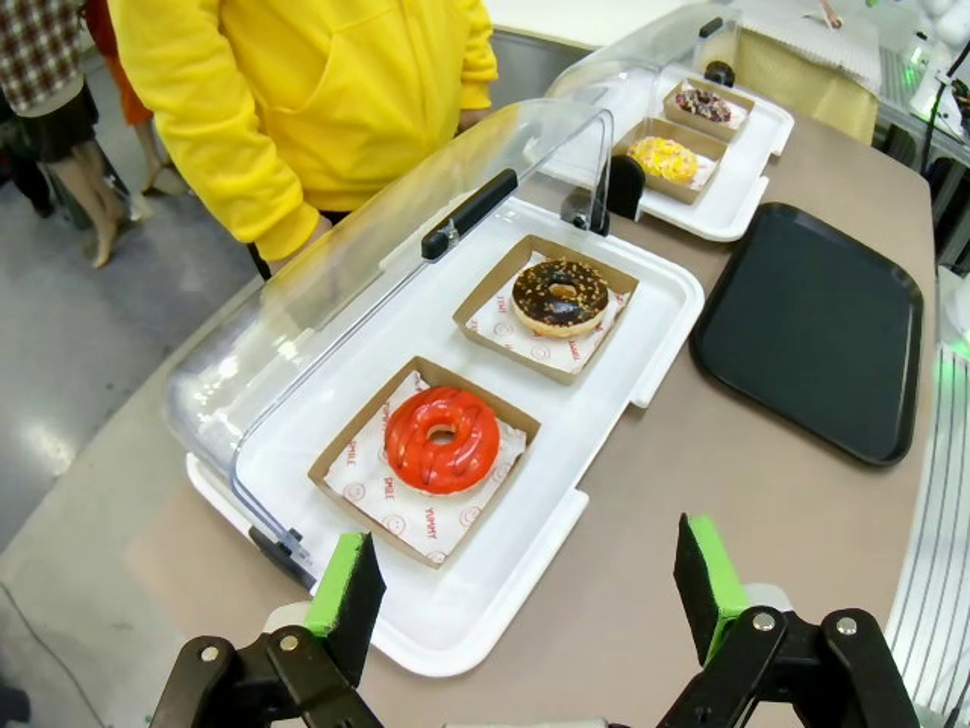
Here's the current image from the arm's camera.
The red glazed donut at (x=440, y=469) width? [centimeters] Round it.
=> 9 cm
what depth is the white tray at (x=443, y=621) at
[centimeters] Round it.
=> 37 cm
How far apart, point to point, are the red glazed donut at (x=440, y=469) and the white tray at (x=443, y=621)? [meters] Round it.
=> 0.11 m
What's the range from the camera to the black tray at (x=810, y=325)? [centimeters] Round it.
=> 54 cm
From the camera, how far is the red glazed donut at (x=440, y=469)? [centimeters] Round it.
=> 41 cm
